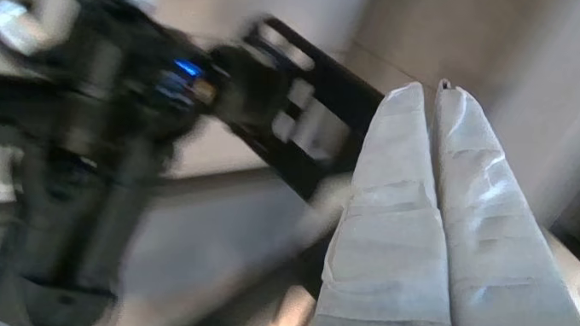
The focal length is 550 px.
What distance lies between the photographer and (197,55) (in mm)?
524

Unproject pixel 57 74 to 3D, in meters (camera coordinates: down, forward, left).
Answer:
(-0.080, 0.521, 0.204)

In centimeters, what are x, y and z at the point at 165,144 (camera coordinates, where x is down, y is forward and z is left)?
(-1.9, 55.0, 11.6)

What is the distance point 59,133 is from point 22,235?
132mm

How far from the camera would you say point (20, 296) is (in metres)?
0.63

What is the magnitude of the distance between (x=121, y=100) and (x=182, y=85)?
0.06 metres

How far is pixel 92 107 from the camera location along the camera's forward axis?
52.5 centimetres

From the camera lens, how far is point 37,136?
0.53 metres

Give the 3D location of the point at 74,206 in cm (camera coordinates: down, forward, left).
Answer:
(4.2, 58.3, 20.9)

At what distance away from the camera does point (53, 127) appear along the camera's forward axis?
52.8 centimetres

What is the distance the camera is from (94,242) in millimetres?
612

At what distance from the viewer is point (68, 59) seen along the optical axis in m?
0.52

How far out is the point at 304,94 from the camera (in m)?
0.67

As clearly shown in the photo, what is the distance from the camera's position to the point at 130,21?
0.49m
